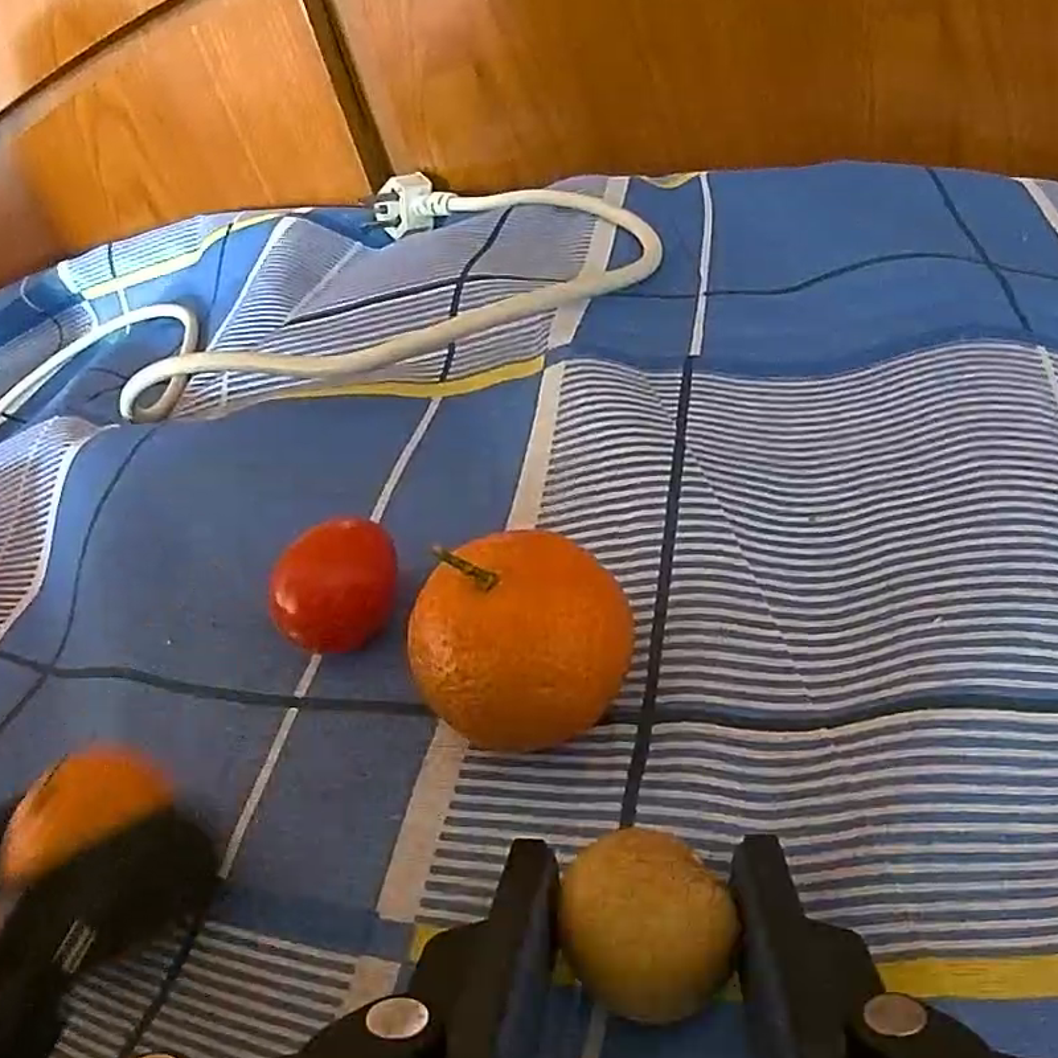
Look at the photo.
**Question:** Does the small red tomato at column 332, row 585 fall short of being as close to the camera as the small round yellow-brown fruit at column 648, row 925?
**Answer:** yes

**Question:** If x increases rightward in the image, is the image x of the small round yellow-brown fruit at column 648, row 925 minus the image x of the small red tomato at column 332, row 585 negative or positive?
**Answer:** positive

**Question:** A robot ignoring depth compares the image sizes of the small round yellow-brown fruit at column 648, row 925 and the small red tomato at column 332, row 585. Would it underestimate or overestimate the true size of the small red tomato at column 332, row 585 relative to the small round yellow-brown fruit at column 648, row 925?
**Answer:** underestimate

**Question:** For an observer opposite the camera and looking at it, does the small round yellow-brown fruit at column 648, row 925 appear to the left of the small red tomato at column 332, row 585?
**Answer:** yes

